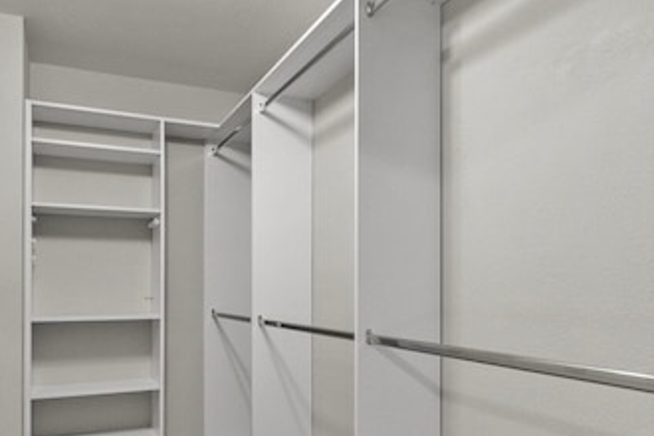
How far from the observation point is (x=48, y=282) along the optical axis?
3.25m

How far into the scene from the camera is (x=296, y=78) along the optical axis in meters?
2.50

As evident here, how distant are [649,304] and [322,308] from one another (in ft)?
5.35

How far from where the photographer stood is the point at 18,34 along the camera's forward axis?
9.29ft

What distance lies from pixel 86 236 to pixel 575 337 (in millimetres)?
2826

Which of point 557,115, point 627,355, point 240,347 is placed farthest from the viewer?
point 240,347

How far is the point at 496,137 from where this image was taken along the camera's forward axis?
1.66 metres

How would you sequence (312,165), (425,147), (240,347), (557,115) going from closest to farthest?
(557,115), (425,147), (312,165), (240,347)

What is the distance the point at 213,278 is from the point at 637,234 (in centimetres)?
260

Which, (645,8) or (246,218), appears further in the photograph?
(246,218)

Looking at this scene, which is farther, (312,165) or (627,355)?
(312,165)

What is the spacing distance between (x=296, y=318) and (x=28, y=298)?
1.29 metres

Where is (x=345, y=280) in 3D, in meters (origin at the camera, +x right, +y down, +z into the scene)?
(0.08, 0.28, 2.47)

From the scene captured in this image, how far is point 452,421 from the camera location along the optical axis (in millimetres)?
1711

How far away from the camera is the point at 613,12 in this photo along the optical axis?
1.35 meters

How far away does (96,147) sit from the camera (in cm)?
313

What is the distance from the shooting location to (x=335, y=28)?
6.69 ft

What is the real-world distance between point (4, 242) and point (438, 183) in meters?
2.07

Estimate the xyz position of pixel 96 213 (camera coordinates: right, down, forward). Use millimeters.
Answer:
(-1261, -12, 3194)

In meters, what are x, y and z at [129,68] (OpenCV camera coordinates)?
(-1.12, -0.83, 3.44)

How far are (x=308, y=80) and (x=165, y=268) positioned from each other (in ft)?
4.75

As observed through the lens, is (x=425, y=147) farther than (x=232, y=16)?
No

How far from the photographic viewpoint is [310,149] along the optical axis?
2.85 m
